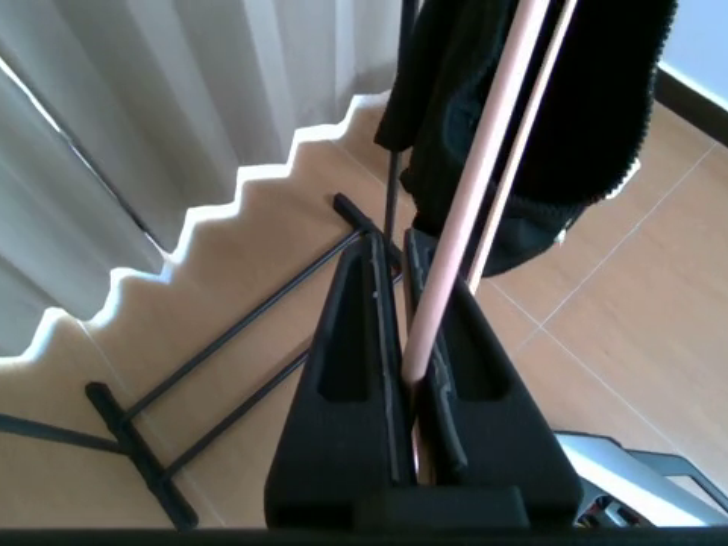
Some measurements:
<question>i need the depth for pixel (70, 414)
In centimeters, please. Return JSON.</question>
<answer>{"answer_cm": 110.7}</answer>
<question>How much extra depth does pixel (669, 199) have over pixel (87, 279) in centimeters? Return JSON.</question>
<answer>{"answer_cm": 24.9}</answer>
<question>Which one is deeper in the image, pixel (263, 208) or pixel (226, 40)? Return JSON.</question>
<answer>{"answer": "pixel (263, 208)"}</answer>
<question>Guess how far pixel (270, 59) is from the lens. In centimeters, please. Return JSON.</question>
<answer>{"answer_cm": 106.6}</answer>
